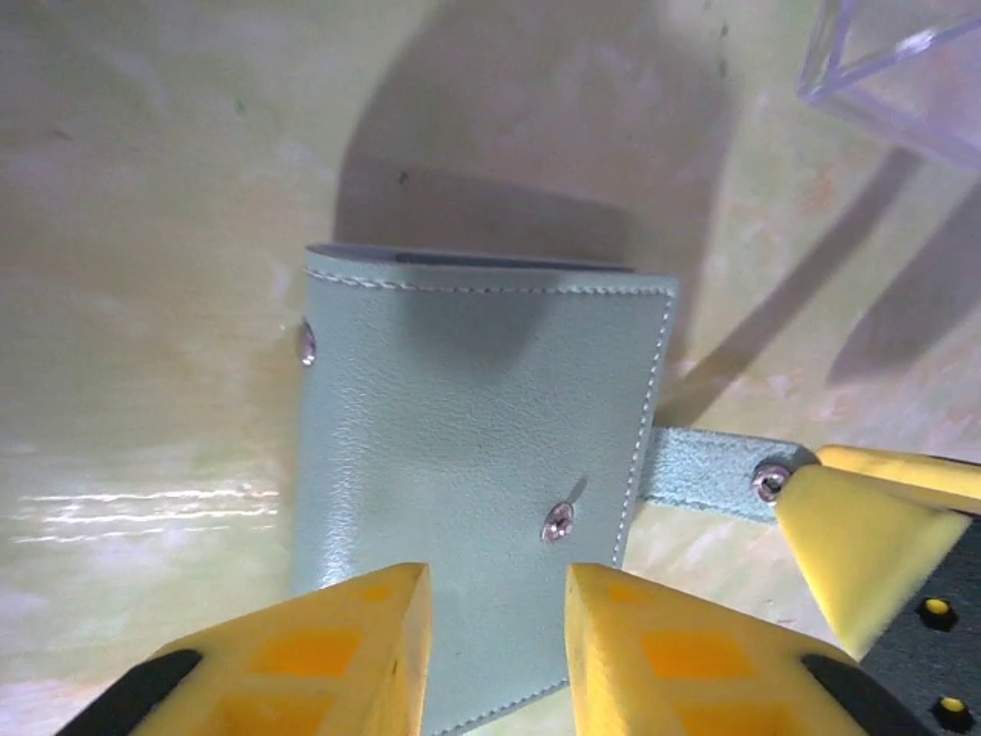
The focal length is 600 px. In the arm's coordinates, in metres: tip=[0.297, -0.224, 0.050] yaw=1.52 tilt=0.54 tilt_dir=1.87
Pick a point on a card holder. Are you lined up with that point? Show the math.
Card holder: at (482, 390)
Going straight down, the gripper lands at: (450, 503)
Gap right in the image: about 0.007 m
Gap up in the image: about 0.021 m
Image right, in the arm's axes = (cos(yaw), sin(yaw)) = (cos(1.52), sin(1.52)) = (0.051, 0.999)
Image up, in the arm's axes = (-sin(yaw), cos(yaw)) = (-0.999, 0.051)
Move = gap right * image right + gap up * image up = 0.007 * (0.051, 0.999) + 0.021 * (-0.999, 0.051) = (-0.021, 0.008) m
Goal = tip + move = (0.297, -0.224) + (-0.021, 0.008) = (0.276, -0.216) m
Distance to move = sqrt((-0.021)^2 + 0.008^2) = 0.022 m
Lined up (within 0.02 m)? 0.022 >= 0.02, so no
